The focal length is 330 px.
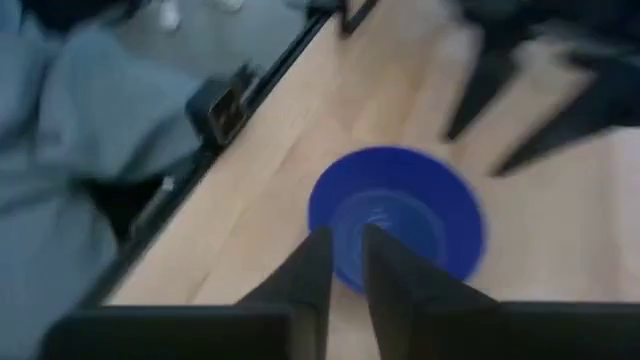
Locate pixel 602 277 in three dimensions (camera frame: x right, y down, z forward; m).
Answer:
(0.212, 0.070, 0.240)

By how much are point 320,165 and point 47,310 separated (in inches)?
14.70

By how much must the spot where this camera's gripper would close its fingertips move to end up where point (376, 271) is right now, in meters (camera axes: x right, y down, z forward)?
(0.005, 0.005, -0.024)

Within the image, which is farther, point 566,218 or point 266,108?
point 266,108

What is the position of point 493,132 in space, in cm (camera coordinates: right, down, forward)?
(17.6, -5.0, 32.4)

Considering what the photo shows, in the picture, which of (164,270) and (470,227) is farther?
(164,270)

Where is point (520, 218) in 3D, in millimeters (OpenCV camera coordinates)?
(169, 30, 269)

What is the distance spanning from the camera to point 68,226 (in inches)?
17.19

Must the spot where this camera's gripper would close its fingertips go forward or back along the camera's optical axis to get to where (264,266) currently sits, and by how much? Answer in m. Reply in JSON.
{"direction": "forward", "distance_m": 0.142}

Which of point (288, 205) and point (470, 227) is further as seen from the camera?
point (288, 205)

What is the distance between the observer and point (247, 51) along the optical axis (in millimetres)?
1826

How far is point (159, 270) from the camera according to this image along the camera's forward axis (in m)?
0.252

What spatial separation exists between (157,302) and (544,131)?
0.272 meters

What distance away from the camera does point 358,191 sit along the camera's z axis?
0.919 ft

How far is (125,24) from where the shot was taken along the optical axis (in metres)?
2.032

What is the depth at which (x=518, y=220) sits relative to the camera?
0.881 ft

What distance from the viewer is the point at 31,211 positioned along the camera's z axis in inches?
16.75

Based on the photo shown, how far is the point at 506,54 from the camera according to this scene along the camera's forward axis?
7.80 inches

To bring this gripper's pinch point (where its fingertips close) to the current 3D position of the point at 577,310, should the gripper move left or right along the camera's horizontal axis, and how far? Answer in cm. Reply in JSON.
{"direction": "right", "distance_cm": 1.9}

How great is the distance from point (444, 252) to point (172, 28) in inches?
87.78

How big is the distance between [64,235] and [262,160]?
1.056ft

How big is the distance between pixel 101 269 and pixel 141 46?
6.680 feet

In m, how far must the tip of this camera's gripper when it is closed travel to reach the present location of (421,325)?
0.050

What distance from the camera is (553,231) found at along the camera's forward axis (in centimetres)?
26.2

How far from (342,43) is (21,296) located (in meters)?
0.498

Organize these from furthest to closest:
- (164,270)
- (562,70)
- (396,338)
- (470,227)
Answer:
(562,70), (164,270), (470,227), (396,338)

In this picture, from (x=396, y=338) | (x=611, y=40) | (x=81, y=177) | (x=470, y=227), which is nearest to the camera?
(x=396, y=338)
